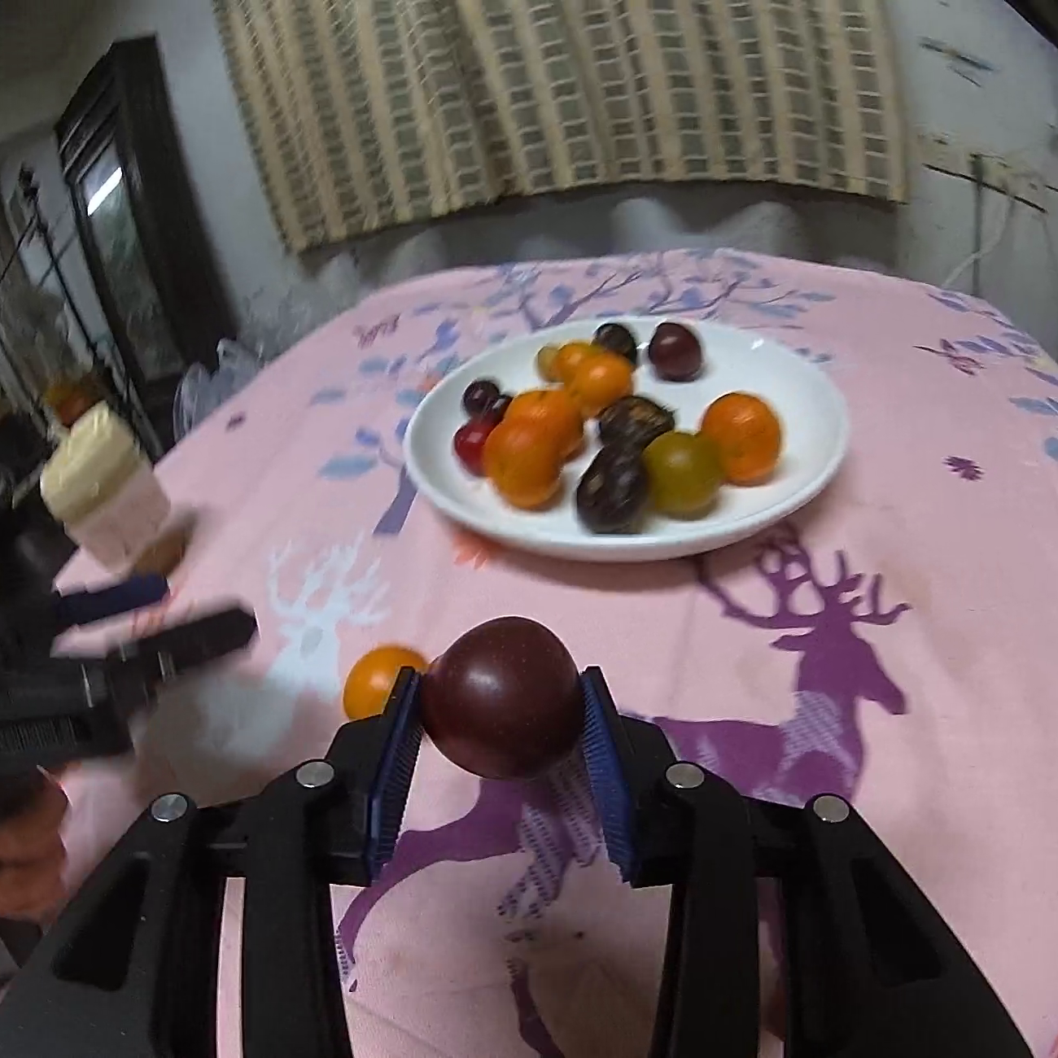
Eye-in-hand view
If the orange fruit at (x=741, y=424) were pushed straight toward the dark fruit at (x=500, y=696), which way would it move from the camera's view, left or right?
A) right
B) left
B
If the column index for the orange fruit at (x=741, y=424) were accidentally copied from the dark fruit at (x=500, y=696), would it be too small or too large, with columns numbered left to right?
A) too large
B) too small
B
